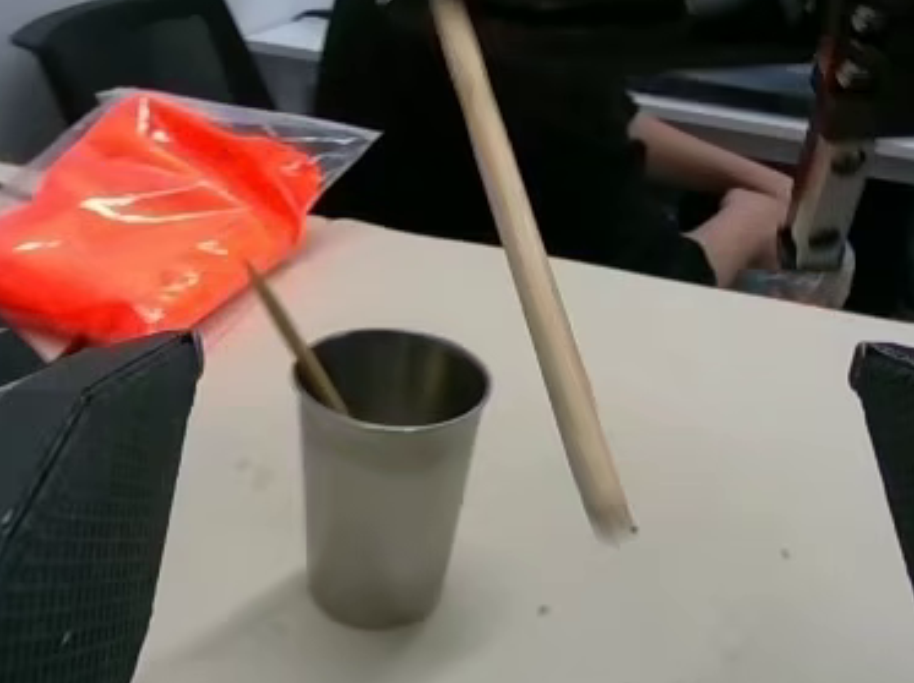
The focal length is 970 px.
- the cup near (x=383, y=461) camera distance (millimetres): 282
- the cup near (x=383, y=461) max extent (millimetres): 98
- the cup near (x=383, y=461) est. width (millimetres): 50
